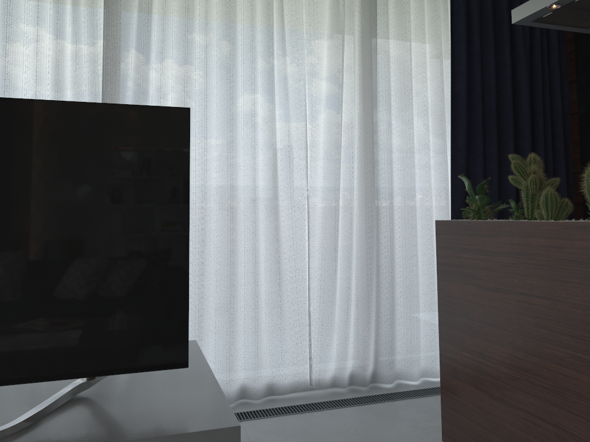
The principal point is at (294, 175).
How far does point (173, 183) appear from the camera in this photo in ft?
4.53

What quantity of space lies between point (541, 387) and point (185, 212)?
1.31 metres

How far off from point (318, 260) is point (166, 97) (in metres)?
1.24

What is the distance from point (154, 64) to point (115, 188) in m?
1.56

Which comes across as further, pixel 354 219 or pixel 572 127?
pixel 572 127

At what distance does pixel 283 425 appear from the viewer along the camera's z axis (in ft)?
7.89

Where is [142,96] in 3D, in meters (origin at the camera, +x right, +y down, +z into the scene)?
(-0.78, -0.40, 2.60)

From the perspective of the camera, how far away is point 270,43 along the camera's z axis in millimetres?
2855

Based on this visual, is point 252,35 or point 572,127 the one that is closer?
point 252,35

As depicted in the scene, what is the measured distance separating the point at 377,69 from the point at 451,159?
715 millimetres

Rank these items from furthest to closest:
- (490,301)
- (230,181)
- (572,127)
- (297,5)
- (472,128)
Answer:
1. (572,127)
2. (472,128)
3. (297,5)
4. (230,181)
5. (490,301)

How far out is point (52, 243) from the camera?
1.28 m

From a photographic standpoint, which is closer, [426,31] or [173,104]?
[173,104]

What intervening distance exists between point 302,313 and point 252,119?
3.66 ft

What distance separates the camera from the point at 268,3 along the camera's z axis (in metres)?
2.88

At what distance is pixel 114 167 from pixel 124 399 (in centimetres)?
62

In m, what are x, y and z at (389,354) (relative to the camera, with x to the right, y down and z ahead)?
(0.55, 1.04, 2.95)

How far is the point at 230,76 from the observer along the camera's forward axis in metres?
2.77

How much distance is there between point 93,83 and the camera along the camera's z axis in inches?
103

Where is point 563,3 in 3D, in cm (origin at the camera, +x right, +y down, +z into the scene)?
(104, -67, 197)

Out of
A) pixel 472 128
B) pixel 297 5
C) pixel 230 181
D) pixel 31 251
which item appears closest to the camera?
pixel 31 251

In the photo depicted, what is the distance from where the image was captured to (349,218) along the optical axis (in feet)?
9.70

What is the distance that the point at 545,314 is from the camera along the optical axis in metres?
1.68
